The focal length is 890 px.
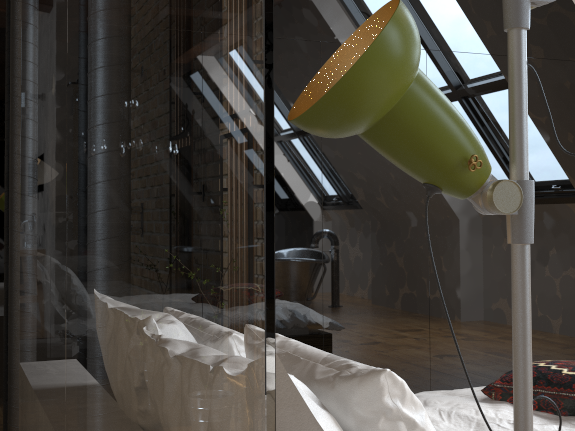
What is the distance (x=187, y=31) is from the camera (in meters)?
1.04

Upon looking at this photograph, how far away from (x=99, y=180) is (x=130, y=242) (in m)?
0.32

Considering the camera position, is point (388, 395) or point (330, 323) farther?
point (330, 323)

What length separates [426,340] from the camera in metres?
5.05

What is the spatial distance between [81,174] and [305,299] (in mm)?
3019

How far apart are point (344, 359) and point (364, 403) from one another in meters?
0.25

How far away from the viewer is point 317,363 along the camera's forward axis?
1798mm

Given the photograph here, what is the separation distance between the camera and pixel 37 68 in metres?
2.80

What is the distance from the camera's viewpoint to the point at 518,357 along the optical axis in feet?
3.37

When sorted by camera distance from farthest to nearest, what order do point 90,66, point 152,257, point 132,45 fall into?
point 90,66 > point 132,45 > point 152,257

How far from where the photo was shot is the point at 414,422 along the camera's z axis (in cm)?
155

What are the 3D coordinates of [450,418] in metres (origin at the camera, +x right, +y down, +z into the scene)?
(0.50, 0.63, 2.74)

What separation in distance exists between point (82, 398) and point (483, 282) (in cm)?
370

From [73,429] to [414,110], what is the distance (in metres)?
1.32

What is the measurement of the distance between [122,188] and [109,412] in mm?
396

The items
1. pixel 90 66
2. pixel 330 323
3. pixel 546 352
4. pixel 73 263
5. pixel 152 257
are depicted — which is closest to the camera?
pixel 152 257

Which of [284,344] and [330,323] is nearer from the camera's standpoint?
[284,344]

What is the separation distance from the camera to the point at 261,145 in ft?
2.60

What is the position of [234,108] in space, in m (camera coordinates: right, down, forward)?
(-0.05, -0.10, 0.87)

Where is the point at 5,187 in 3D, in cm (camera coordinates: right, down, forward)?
(-133, -13, 426)

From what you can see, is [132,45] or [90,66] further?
[90,66]

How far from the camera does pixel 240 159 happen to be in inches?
33.5

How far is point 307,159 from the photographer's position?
480 cm
